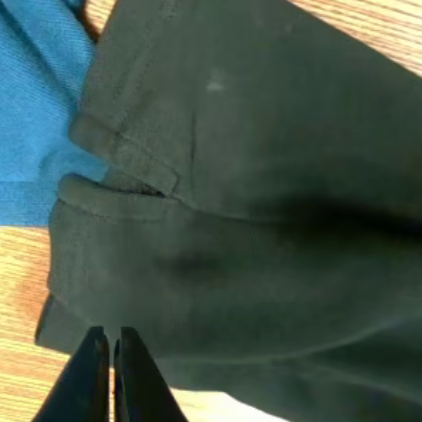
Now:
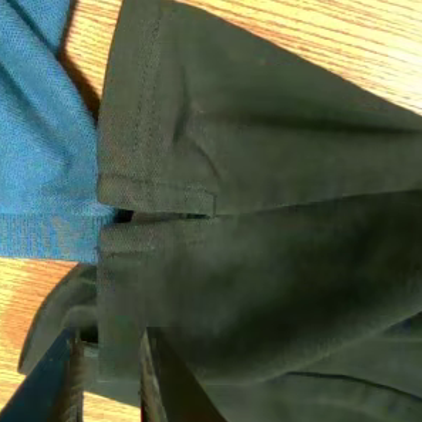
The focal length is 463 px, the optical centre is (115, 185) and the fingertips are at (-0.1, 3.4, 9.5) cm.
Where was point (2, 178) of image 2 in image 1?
[20, 144]
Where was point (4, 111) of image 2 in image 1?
[23, 73]
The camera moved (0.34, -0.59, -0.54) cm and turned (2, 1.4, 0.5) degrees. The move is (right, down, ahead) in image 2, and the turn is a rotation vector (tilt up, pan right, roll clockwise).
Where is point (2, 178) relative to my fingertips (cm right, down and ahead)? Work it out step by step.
In image 1: (20, 144)
Lens distortion: small
Corrected for the turn = (20, 144) rotated by (-2, -1.4, -0.5) degrees = (8, 161)
Shift in y = 161 − 178 = -17 px
Pixels from centre = 161 − 185 = -24 px
Depth = (focal length × move down − pixels from centre × move ahead) ÷ shift = (463 × (-0.59) − (-24) × (-0.54)) ÷ (-17) = (-273.17 − 12.96) ÷ (-17) = -286.13 ÷ (-17) = 16.8 cm
Right of the camera = (x − centre x) × depth ÷ focal length = (2 − 115) × 16.8 ÷ 463 = -4.1 cm
Down from the camera = (y − centre y) × depth ÷ focal length = (178 − 185) × 16.8 ÷ 463 = -0.3 cm
From the fingertips = (right, down, depth) − fingertips = (-4.1, -0.3, 16.8) − (-0.1, 3.4, 9.5) = (-4.0, -3.7, 7.3) cm
Would the fingertips close on that exact spot? no
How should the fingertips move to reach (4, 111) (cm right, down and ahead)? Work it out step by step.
In image 1: (23, 73)
Lens distortion: small
Corrected for the turn = (23, 73) rotated by (-2, -1.4, -0.5) degrees = (11, 90)
Shift in y = 90 − 111 = -21 px
Pixels from centre = 90 − 185 = -95 px
Depth = (focal length × move down − pixels from centre × move ahead) ÷ shift = (463 × (-0.59) − (-95) × (-0.54)) ÷ (-21) = (-273.17 − 51.3) ÷ (-21) = -324.47 ÷ (-21) = 15.5 cm
Right of the camera = (x − centre x) × depth ÷ focal length = (4 − 115) × 15.5 ÷ 463 = -3.7 cm
Down from the camera = (y − centre y) × depth ÷ focal length = (111 − 185) × 15.5 ÷ 463 = -2.5 cm
From the fingertips = (right, down, depth) − fingertips = (-3.7, -2.5, 15.5) − (-0.1, 3.4, 9.5) = (-3.6, -5.9, 6.0) cm
Would the fingertips close on that exact spot? no
